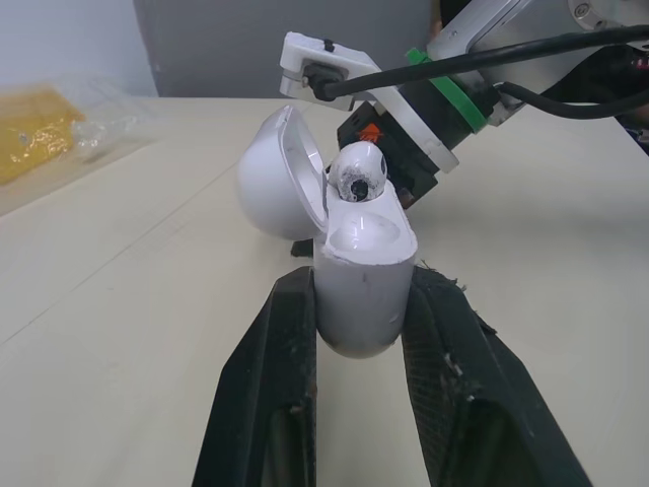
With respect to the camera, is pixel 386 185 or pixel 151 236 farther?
pixel 151 236

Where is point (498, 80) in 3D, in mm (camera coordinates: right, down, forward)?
(84, -80, 190)

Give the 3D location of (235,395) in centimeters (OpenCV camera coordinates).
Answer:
(-1.4, 2.3, 6.2)

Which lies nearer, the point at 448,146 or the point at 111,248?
the point at 448,146

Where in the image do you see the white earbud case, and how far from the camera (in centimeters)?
(362, 274), 7.5 centimeters

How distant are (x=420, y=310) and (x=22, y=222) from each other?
1.342ft

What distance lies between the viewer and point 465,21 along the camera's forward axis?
0.188 metres

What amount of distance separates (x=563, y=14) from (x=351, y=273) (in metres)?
0.176

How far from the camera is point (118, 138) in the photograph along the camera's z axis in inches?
20.21

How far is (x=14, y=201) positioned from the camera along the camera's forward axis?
0.395 m

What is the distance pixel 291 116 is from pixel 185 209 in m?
0.297

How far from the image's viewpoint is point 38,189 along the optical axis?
41.3 centimetres

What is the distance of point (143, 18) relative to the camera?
0.758 metres

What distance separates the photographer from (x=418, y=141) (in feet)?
0.648

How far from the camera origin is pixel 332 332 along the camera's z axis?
3.31 inches

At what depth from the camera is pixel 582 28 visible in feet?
0.568

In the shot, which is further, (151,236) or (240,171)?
(151,236)

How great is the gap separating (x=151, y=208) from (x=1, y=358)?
175 mm
